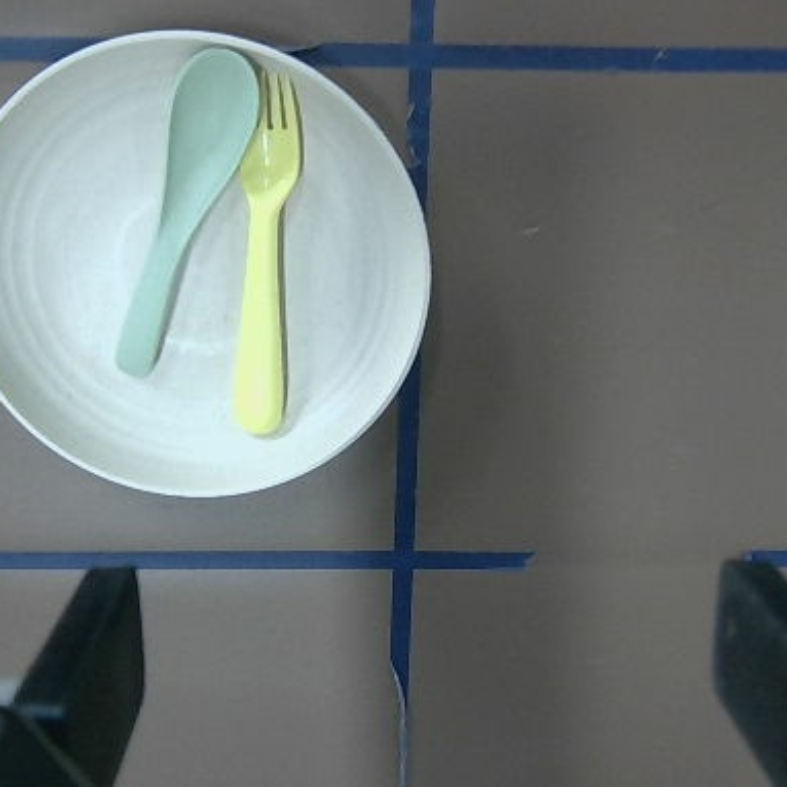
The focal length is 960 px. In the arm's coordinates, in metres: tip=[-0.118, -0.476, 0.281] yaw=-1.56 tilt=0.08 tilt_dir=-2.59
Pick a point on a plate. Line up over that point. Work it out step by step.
Plate: at (60, 188)
Spot straight below the gripper: (372, 273)
Gap right in the picture ≈ -0.132 m
Gap up in the picture ≈ 0.041 m
Picture right, in the arm's axes = (cos(yaw), sin(yaw)) = (cos(-1.56), sin(-1.56)) = (0.011, -1.000)
Picture up, in the arm's axes = (-sin(yaw), cos(yaw)) = (1.000, 0.011)
Move = gap right × picture right + gap up × picture up = -0.132 × (0.011, -1.000) + 0.041 × (1.000, 0.011) = (0.040, 0.132) m
Goal = tip + move = (-0.118, -0.476) + (0.040, 0.132) = (-0.078, -0.344) m
Distance to move = √(0.040² + 0.132²) = 0.138 m
Lined up already (within 0.02 m)? 0.138 ≥ 0.02, so no
